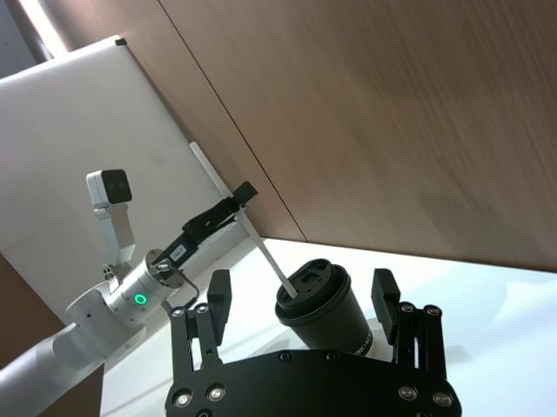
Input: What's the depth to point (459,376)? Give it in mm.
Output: 304 millimetres
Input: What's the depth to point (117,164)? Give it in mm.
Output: 830 millimetres
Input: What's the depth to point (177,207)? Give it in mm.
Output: 903 millimetres
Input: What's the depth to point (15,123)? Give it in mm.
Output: 725 millimetres
